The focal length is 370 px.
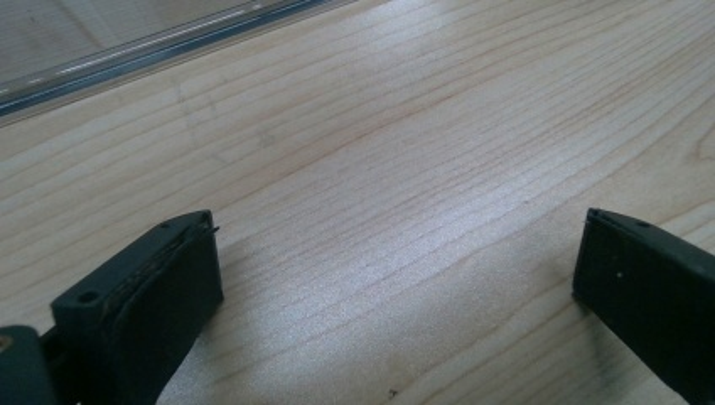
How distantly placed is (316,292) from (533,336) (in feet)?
0.183

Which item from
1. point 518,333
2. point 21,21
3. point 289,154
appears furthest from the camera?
point 21,21

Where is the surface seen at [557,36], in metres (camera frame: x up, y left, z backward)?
(0.062, -0.076, -0.136)

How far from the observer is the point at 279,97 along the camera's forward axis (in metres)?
0.125

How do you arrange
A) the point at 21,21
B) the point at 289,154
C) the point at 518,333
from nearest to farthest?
the point at 518,333
the point at 289,154
the point at 21,21

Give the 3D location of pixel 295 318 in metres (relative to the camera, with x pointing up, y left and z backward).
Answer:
(-0.030, 0.015, -0.093)

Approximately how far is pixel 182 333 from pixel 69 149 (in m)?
0.084

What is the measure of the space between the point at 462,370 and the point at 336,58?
0.108m

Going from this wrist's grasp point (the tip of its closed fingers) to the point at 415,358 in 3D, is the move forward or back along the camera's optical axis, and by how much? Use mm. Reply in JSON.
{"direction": "back", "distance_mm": 24}

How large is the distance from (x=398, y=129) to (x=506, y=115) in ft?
0.120

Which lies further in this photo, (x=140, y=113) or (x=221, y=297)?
(x=140, y=113)

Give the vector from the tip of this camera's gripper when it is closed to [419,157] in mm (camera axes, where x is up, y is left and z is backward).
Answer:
(20, -9, -1)

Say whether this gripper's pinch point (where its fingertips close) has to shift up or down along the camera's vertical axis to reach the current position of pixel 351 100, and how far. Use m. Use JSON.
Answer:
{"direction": "up", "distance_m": 0.041}

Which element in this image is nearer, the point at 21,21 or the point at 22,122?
the point at 22,122

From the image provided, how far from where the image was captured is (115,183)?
11.1cm

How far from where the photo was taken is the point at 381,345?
0.295 ft

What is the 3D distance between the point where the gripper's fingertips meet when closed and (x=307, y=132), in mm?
40

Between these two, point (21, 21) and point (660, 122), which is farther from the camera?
point (21, 21)

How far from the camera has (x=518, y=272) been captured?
0.319ft

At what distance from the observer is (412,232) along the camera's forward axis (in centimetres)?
10.3

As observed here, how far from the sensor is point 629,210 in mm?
105

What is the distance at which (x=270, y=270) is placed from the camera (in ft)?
0.323

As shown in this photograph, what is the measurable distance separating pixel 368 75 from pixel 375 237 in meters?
0.061

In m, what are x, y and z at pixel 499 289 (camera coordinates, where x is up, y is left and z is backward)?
(-0.023, -0.038, -0.095)

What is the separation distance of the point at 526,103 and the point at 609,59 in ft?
0.130

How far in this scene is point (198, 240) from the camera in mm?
76

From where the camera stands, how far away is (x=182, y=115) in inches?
4.80
